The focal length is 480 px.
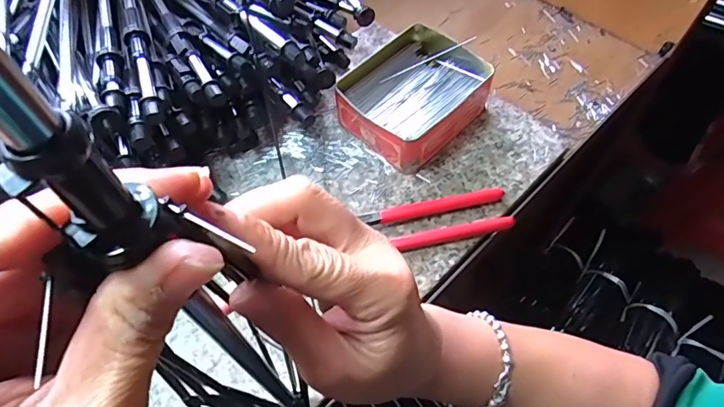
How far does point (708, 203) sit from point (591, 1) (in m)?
1.059

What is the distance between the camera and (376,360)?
7.48 inches

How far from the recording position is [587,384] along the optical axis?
0.270 meters

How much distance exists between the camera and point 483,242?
1.323 feet

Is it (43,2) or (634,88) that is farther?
(634,88)

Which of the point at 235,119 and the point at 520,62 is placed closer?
the point at 235,119

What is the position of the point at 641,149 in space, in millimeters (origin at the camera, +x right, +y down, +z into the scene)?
(703, -135, 1204)

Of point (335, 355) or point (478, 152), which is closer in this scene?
point (335, 355)

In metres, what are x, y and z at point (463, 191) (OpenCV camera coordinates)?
(0.090, -0.011, 0.421)

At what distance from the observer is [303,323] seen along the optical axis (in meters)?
0.182

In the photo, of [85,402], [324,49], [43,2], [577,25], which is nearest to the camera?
[85,402]

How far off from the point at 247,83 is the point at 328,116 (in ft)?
0.283

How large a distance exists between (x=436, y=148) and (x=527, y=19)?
0.814 feet

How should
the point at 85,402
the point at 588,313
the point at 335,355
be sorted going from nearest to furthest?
the point at 85,402 < the point at 335,355 < the point at 588,313

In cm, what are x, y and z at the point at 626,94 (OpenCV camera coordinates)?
(27.3, -11.3, 49.6)

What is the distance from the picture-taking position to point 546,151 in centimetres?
43.6

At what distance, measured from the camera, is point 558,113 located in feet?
1.616

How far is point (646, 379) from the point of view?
284 mm

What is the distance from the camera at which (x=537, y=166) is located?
0.430 meters

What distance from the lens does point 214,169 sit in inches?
17.42

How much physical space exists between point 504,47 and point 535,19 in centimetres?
6.0

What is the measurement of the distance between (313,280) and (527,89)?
42.2 centimetres
